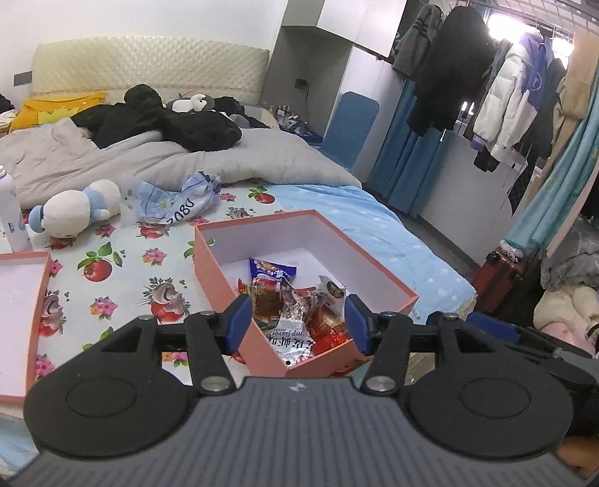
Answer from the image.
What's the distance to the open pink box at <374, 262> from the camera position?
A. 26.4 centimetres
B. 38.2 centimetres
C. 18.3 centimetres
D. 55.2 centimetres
D
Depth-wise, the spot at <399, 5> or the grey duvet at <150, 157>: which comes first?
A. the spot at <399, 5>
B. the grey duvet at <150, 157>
B
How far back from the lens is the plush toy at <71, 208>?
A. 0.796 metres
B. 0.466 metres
B
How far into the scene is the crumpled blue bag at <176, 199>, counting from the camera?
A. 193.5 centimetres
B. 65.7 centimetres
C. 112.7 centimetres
B
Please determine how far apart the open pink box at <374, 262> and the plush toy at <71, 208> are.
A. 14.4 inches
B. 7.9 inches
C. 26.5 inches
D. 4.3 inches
C
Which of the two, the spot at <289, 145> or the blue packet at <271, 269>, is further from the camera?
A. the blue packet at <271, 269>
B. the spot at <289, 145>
B
